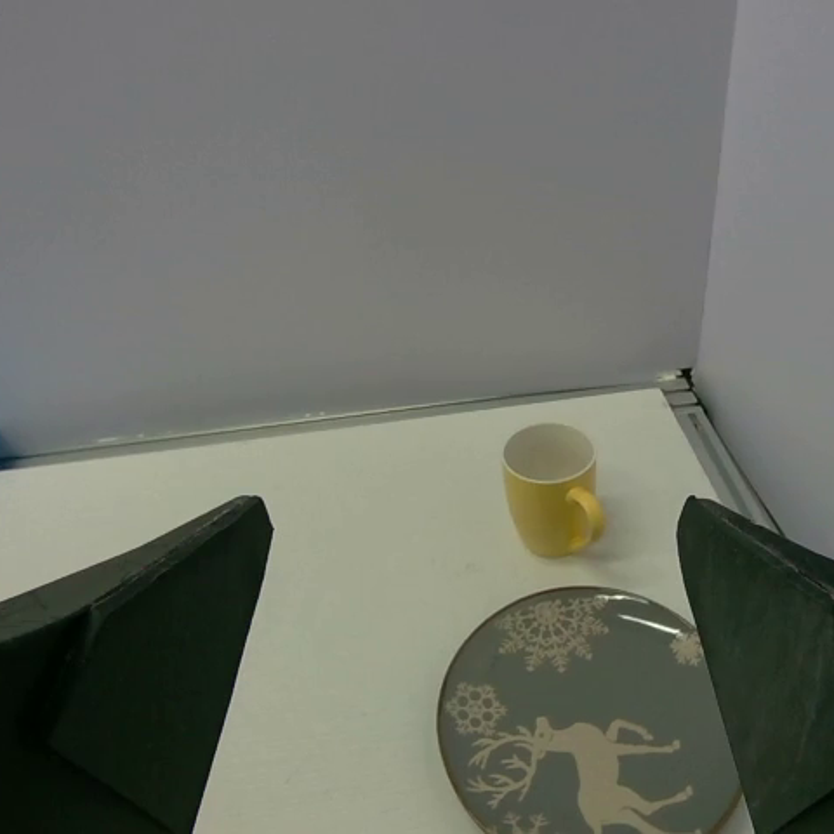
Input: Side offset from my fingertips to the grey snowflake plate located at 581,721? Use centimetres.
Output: Right: 7.9 centimetres
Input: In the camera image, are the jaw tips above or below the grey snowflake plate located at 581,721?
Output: Above
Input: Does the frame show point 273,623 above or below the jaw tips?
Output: Below
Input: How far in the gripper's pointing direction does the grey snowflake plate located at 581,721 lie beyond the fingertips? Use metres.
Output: 0.071 metres
